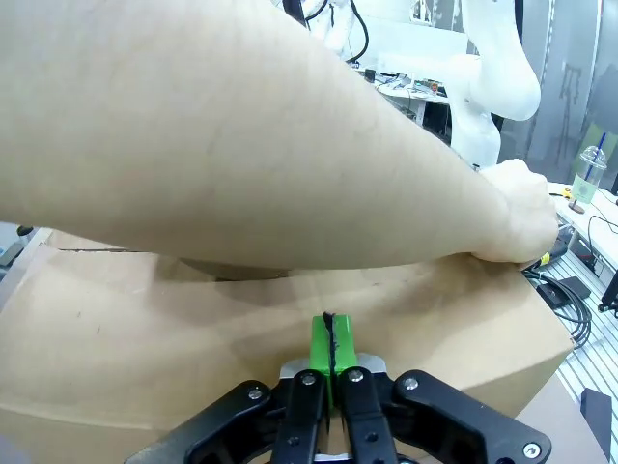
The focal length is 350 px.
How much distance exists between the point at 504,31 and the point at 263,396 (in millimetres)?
711

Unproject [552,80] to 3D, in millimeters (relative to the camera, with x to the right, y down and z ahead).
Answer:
(2019, -1274, 2087)

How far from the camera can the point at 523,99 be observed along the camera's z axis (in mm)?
521

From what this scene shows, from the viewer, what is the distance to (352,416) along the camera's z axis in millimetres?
88

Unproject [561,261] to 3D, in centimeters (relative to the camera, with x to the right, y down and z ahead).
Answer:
(63.4, 5.4, 68.9)

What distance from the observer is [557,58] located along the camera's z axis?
1.979m

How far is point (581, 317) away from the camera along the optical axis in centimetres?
49.2

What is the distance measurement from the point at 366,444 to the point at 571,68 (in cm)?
316.3

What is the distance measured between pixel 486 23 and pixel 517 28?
131mm

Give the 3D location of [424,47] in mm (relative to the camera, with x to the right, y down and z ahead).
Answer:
(976, -1521, 2383)

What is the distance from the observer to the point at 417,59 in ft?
7.971

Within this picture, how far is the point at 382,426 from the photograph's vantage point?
0.266 ft

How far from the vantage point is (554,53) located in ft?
6.478

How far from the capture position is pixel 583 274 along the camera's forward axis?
0.640m

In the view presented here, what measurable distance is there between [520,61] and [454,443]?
0.685 meters

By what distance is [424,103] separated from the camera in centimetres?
199.4
